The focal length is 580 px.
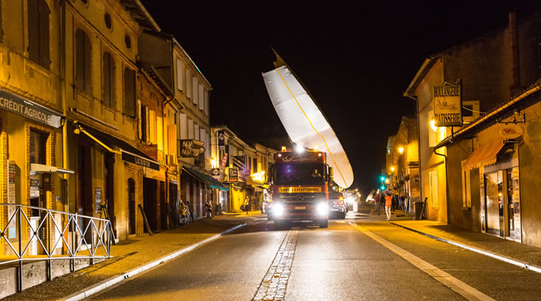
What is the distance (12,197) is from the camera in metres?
12.5

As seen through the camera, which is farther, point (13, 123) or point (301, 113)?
point (301, 113)

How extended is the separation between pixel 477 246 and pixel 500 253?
1934mm

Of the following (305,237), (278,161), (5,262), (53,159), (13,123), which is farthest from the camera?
(278,161)

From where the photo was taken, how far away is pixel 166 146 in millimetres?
28719

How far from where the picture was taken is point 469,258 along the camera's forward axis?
536 inches

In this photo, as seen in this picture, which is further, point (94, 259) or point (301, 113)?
point (301, 113)

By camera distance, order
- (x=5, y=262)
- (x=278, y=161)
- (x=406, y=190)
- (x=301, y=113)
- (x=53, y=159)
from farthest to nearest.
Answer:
1. (x=406, y=190)
2. (x=301, y=113)
3. (x=278, y=161)
4. (x=53, y=159)
5. (x=5, y=262)

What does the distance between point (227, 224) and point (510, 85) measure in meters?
15.9

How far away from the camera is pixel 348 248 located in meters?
16.0

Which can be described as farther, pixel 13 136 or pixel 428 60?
pixel 428 60

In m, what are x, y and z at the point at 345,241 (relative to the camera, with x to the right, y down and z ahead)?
(2.45, 2.95, 18.88)

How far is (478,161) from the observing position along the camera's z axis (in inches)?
763

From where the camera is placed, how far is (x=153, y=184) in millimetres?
26750

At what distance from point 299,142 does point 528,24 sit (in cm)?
1441

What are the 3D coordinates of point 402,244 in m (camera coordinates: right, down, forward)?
(4.01, 2.84, 17.55)

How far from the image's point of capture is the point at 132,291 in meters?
9.61

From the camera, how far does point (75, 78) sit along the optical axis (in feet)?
54.5

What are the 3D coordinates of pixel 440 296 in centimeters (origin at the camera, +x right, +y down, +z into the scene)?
(249, 215, 849)

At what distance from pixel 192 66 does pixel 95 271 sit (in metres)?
26.4

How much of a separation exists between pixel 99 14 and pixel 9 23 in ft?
22.4

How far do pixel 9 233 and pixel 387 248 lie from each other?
974 centimetres

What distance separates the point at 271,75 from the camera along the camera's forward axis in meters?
40.7
